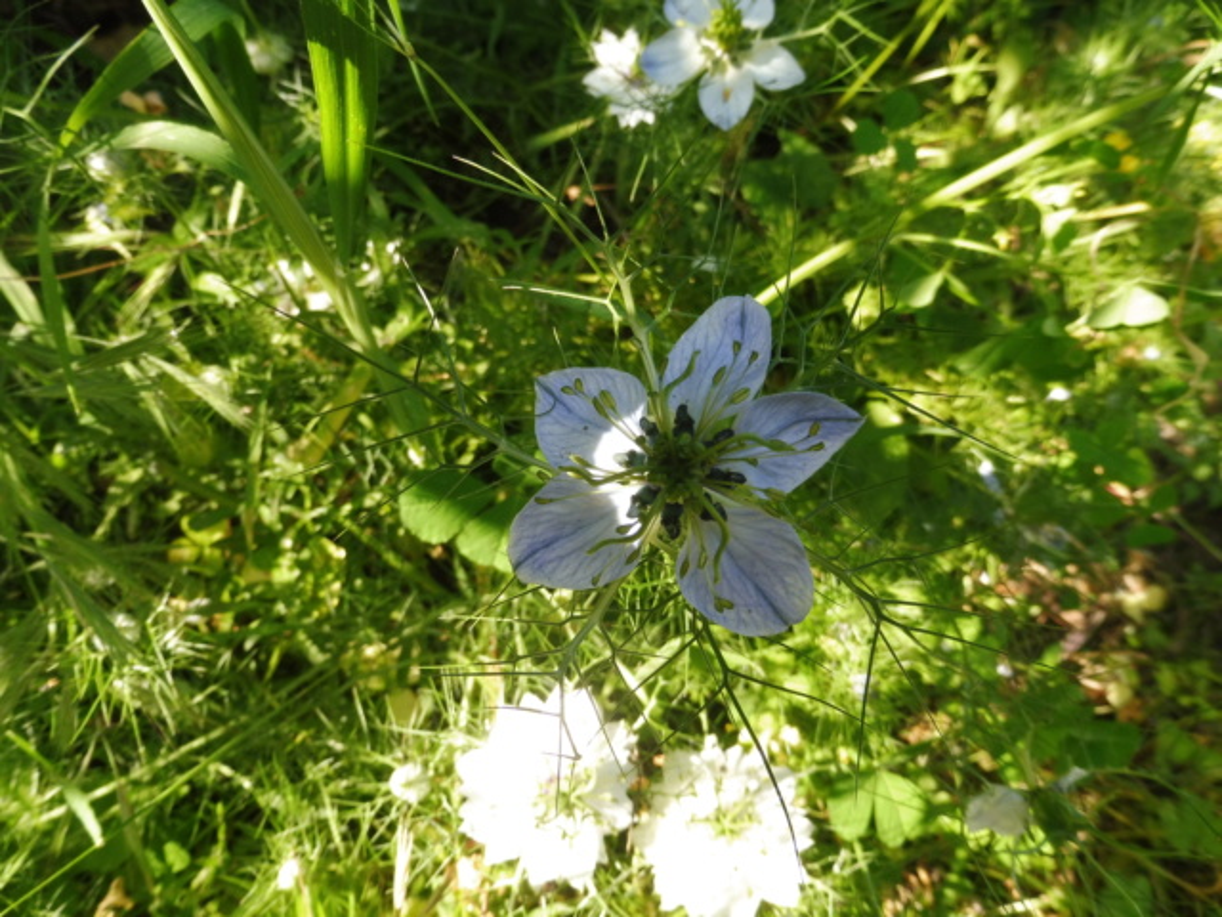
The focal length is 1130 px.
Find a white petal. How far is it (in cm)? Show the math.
Position in the image: (747, 574)
Opposite edges: (684, 541), (810, 604)
Span in pixels = √((810 − 684)² + (604 − 541)²) = 141 px
Actual span ≈ 1.6 cm
Depth = focal length × actual span ÷ span in pixels = 1130 × 1.6 ÷ 141 = 12.8 cm
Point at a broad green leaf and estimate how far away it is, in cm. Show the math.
Position in the image: (182, 144)
Opposite edges: (123, 128), (241, 165)
Span in pixels = √((241 − 123)² + (165 − 128)²) = 124 px
Actual span ≈ 1.8 cm
Depth = focal length × actual span ÷ span in pixels = 1130 × 1.8 ÷ 124 = 16.4 cm
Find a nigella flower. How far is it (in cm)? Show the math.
Position in the image: (680, 472)
Opposite edges: (512, 530), (860, 419)
Span in pixels = √((860 − 512)² + (530 − 419)²) = 365 px
Actual span ≈ 4.3 cm
Depth = focal length × actual span ÷ span in pixels = 1130 × 4.3 ÷ 365 = 13.3 cm
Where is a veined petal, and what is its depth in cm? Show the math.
Position in the image: (573, 535)
Opposite edges: (508, 551), (629, 520)
Span in pixels = √((629 − 508)² + (551 − 520)²) = 125 px
Actual span ≈ 1.5 cm
Depth = focal length × actual span ÷ span in pixels = 1130 × 1.5 ÷ 125 = 13.6 cm
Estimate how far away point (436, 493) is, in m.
0.17
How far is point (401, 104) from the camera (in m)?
0.25
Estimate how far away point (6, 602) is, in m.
0.22
